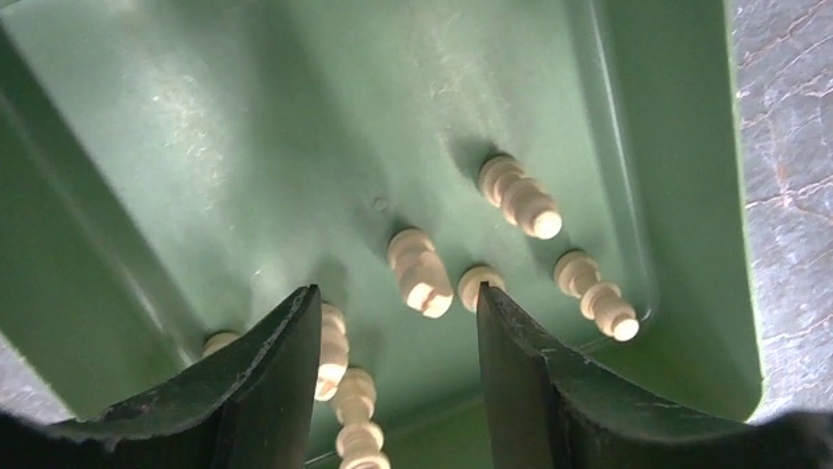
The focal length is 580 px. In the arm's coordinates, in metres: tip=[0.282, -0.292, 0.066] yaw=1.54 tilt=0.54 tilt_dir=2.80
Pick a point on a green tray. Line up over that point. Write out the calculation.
Green tray: pixel (159, 111)
Going straight down, the gripper lands at: (371, 224)
Gap right in the image ≈ -0.063 m
Gap up in the image ≈ 0.041 m
Image right, in the arm's axes = (cos(yaw), sin(yaw)) = (cos(1.54), sin(1.54)) = (0.031, 1.000)
Image up, in the arm's axes = (-sin(yaw), cos(yaw)) = (-1.000, 0.031)
Move = gap right × image right + gap up × image up = -0.063 × (0.031, 1.000) + 0.041 × (-1.000, 0.031) = (-0.043, -0.062) m
Target = tip + move = (0.282, -0.292) + (-0.043, -0.062) = (0.239, -0.354) m
Length of the move = √((-0.043)² + (-0.062)²) = 0.075 m
Lined up before the move (within 0.02 m)? 0.075 ≥ 0.02, so no
